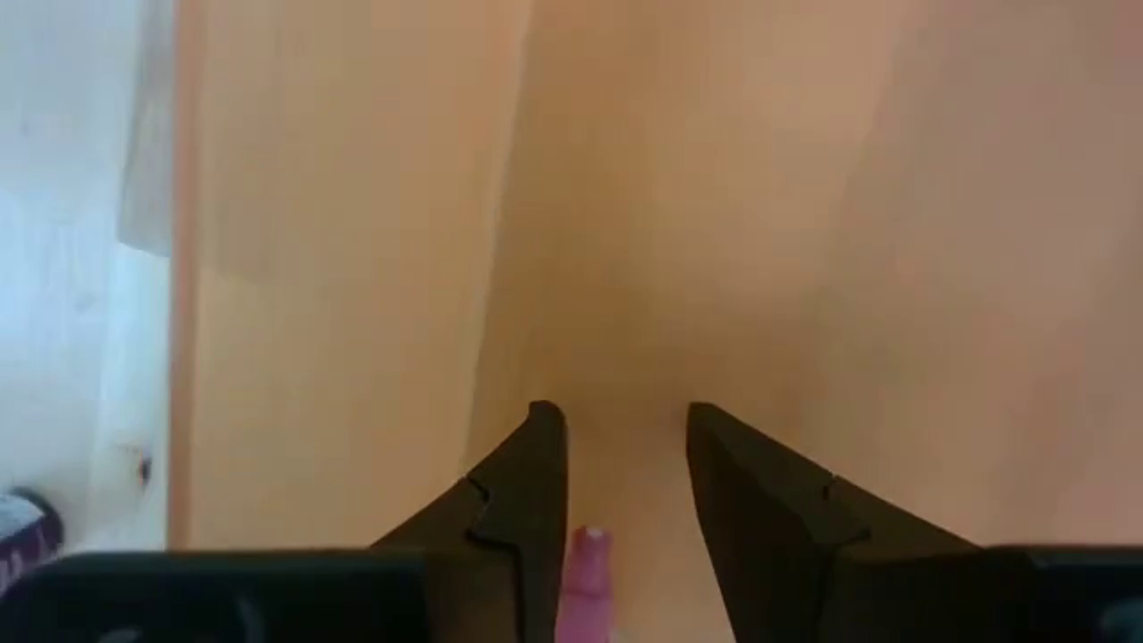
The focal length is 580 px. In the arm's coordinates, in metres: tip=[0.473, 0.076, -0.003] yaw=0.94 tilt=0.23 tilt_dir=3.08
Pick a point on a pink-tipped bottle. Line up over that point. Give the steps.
Pink-tipped bottle: pixel (584, 595)
Going straight down, the gripper lands at: (630, 416)
Error right in the picture ≈ -0.009 m
Error up in the picture ≈ -0.037 m
Picture right, in the arm's axes = (cos(yaw), sin(yaw)) = (cos(0.94), sin(0.94)) = (0.590, 0.808)
Picture up, in the arm's axes = (-sin(yaw), cos(yaw)) = (-0.808, 0.590)
Move = error right · picture right + error up · picture up = -0.009 · (0.590, 0.808) + (-0.037) · (-0.808, 0.590) = (0.025, -0.029) m
Goal = tip + move = (0.473, 0.076) + (0.025, -0.029) = (0.498, 0.047) m
Length of the move = √(0.025² + (-0.029)²) = 0.038 m
Already lined up (within 0.02 m)? 0.038 ≥ 0.02, so no
